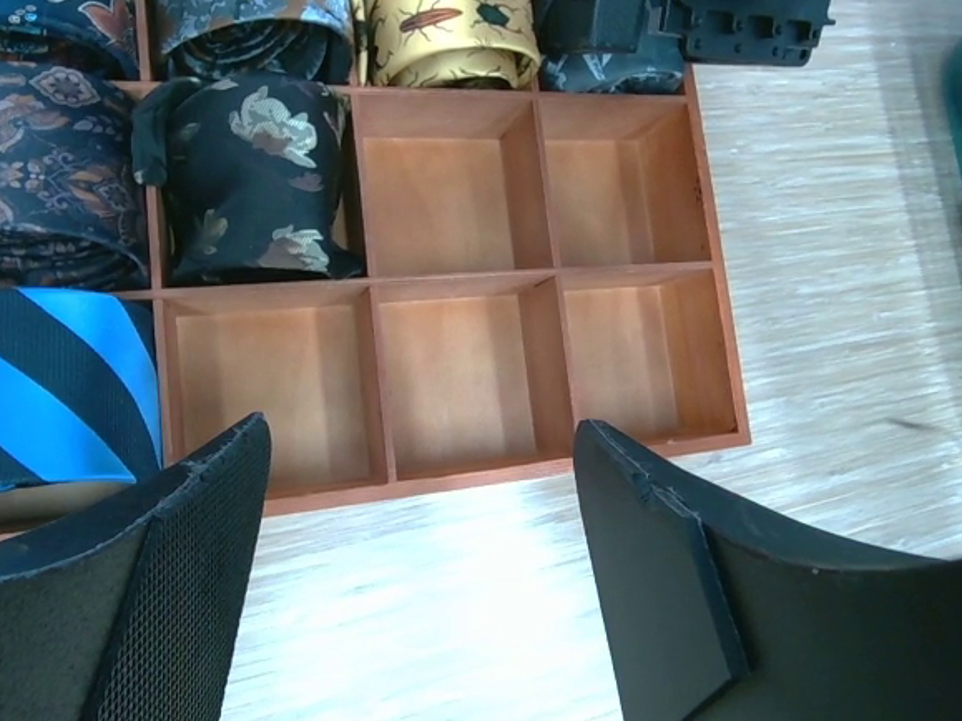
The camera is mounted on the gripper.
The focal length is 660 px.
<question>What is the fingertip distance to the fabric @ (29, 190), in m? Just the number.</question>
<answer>0.166</answer>
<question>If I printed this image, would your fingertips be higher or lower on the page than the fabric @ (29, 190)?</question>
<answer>lower</answer>
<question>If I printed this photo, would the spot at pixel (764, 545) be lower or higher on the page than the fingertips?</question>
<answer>lower</answer>
